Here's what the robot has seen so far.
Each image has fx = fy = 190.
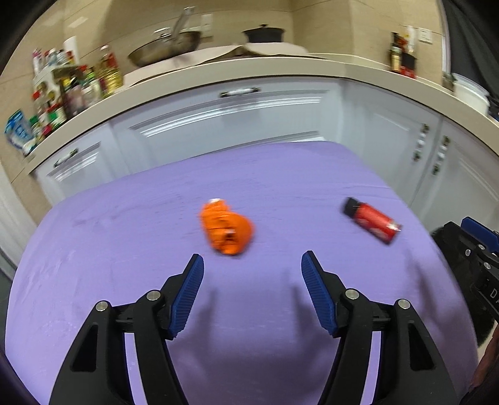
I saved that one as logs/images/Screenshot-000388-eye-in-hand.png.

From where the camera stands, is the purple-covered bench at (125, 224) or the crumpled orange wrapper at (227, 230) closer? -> The crumpled orange wrapper
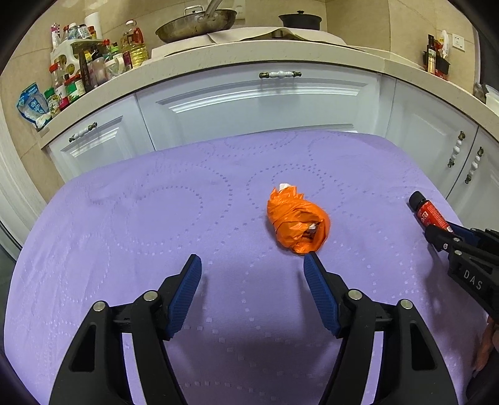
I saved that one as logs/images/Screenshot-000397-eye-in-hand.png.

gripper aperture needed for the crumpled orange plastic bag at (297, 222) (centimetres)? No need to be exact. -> 5 centimetres
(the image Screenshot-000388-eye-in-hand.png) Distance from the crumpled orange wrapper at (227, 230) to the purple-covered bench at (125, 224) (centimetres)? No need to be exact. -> 17 centimetres
